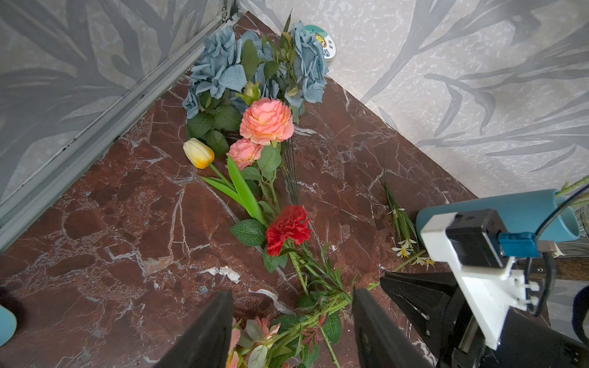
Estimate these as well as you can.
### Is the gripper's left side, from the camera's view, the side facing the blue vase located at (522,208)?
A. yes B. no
B. no

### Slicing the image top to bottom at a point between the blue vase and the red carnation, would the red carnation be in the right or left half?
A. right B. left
B. left

